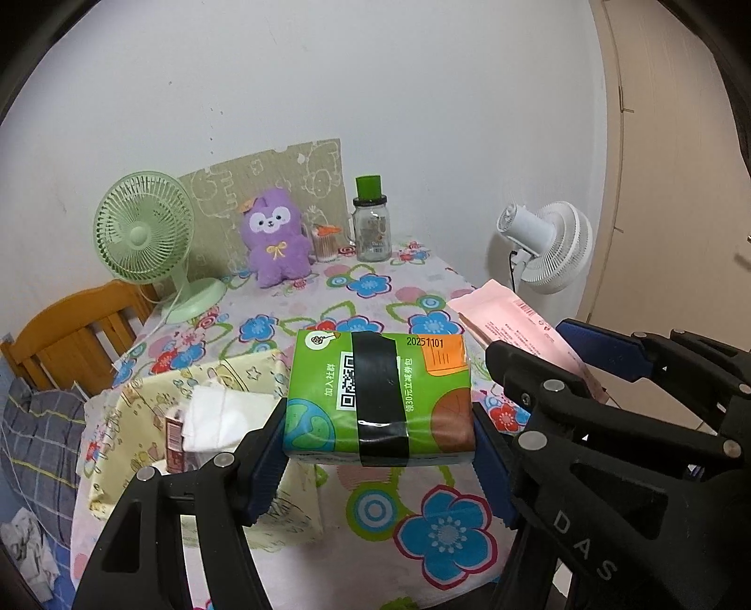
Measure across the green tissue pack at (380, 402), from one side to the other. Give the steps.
True span ≈ 5.3 cm
Edge pixels: (378, 465), (383, 333)
Span in the image = √((383 - 378)² + (465 - 333)²) = 132 px
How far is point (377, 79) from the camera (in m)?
0.502
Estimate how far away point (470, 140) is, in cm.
65.0
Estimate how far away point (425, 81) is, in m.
0.527
